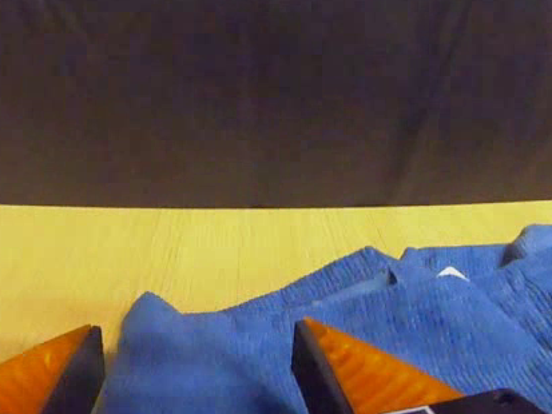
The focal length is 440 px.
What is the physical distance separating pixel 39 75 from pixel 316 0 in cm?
17.6

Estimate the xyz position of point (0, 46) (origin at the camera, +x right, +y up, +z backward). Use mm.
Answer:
(-164, 112, -203)

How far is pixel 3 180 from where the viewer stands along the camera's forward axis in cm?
28.1

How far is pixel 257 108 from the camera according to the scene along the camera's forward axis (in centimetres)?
26.5

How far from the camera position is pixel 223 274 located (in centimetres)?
28.9

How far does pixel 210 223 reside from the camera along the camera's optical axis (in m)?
0.329

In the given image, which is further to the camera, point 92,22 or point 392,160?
point 392,160

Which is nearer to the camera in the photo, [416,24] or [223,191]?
[416,24]

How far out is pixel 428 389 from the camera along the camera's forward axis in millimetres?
107

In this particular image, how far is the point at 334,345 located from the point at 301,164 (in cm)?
18.9

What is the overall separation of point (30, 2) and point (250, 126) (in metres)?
0.165

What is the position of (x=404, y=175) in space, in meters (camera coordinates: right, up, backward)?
(0.102, 0.026, -0.324)

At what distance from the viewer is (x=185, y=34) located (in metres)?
0.220

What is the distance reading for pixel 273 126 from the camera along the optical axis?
27.6cm

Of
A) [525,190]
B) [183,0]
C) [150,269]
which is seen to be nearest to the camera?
[183,0]

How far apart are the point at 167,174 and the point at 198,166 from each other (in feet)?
0.078

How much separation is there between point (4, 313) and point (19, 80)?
0.177 meters

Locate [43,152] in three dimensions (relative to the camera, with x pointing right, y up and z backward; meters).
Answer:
(-0.164, 0.043, -0.268)

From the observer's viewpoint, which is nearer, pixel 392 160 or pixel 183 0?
pixel 183 0

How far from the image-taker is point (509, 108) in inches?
11.62

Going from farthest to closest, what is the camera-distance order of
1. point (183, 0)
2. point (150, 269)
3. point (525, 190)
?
point (525, 190), point (150, 269), point (183, 0)

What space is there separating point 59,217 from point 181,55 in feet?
0.615

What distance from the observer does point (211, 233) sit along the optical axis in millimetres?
321
